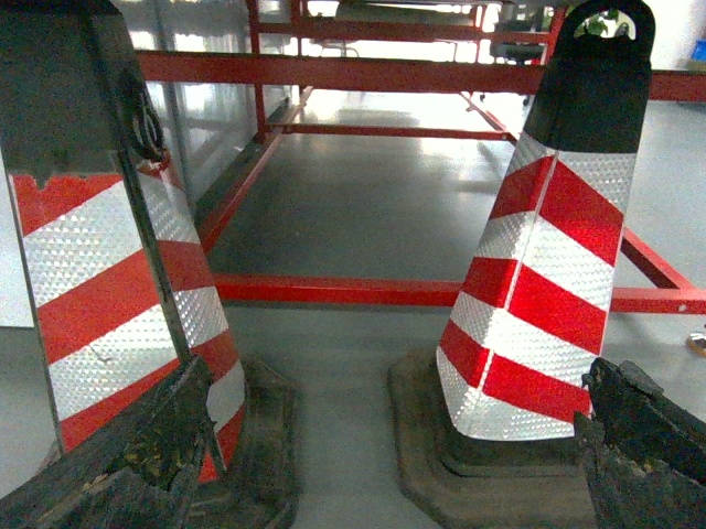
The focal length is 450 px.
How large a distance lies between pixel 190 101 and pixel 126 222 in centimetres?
99.0

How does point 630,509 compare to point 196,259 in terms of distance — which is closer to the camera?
point 630,509

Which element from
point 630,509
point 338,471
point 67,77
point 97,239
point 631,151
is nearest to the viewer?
point 630,509

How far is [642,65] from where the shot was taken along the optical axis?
0.453m

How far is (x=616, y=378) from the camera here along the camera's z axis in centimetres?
11.8

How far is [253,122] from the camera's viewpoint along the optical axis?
1.989 metres

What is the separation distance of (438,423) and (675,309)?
563mm

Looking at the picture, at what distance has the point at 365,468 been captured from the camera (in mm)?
695

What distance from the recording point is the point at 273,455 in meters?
0.645

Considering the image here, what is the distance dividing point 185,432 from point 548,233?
495 mm

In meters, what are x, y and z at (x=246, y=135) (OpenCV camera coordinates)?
(-0.493, -0.593, 1.879)

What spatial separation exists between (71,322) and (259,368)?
38.0 centimetres

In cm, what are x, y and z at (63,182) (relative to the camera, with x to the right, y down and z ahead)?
(-26.6, -8.2, 39.3)

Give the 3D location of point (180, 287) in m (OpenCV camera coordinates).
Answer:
(-0.194, 0.013, 0.472)

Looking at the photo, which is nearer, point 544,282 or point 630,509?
point 630,509

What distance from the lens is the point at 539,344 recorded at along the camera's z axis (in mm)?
573

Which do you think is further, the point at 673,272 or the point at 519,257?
the point at 673,272

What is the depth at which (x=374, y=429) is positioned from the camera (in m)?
0.759

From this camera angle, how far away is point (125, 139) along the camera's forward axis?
15.47 inches

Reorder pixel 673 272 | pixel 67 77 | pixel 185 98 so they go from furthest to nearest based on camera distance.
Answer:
pixel 185 98 > pixel 673 272 > pixel 67 77

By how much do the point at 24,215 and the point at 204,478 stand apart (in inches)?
13.82

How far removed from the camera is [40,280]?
0.427 m

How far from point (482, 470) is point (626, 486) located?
63.5 cm
